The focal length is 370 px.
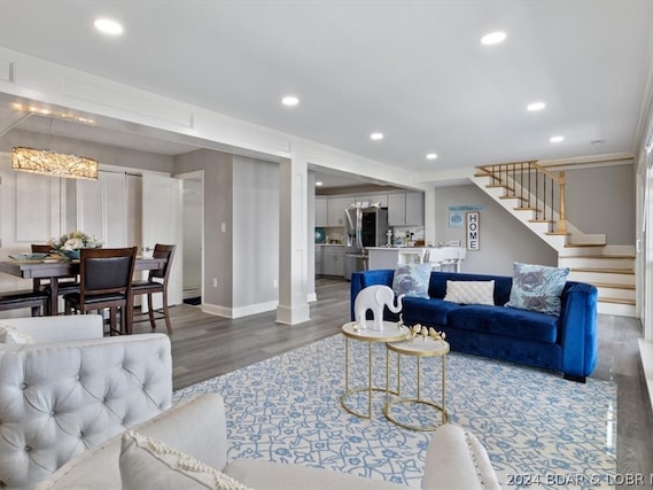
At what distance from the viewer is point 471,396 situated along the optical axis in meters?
2.73

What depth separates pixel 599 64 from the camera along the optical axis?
2.98 meters

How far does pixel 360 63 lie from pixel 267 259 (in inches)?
141

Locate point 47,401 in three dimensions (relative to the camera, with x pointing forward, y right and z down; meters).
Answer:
(1.20, -0.92, 0.52)

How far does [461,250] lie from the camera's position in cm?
797

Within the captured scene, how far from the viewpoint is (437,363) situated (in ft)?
11.2

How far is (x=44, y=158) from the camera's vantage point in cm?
389

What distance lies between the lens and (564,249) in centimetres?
639

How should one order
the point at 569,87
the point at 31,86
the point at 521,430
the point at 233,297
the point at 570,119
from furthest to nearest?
the point at 233,297 > the point at 570,119 > the point at 569,87 > the point at 31,86 > the point at 521,430

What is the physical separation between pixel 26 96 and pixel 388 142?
412 cm

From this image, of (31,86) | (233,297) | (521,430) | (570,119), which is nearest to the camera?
(521,430)

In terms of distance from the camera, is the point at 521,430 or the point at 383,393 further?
the point at 383,393

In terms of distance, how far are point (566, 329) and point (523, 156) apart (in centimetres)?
418

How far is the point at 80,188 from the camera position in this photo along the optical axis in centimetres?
512

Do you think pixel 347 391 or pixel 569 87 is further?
pixel 569 87

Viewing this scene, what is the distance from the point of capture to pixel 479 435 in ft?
7.23

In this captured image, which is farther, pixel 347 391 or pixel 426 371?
pixel 426 371

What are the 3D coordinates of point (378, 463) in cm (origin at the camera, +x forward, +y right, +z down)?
(191, 26, 111)

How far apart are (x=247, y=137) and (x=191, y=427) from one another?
3.85 meters

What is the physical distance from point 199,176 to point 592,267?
21.5ft

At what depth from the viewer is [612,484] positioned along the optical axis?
1787mm

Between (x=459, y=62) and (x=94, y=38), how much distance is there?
8.58 feet

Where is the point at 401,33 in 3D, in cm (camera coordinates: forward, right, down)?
(248, 49, -139)
